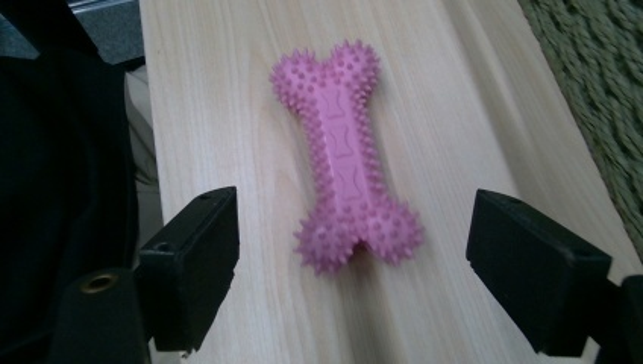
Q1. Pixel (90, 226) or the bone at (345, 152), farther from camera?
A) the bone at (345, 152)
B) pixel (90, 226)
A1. B

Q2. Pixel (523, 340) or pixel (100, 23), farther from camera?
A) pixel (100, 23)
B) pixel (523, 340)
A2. A

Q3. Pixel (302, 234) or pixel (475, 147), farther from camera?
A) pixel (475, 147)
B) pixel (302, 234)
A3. A

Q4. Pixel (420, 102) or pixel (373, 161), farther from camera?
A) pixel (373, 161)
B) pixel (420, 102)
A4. B

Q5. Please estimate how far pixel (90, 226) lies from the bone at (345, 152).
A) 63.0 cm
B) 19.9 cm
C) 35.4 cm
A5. B

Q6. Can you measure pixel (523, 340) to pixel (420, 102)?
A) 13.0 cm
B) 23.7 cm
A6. A

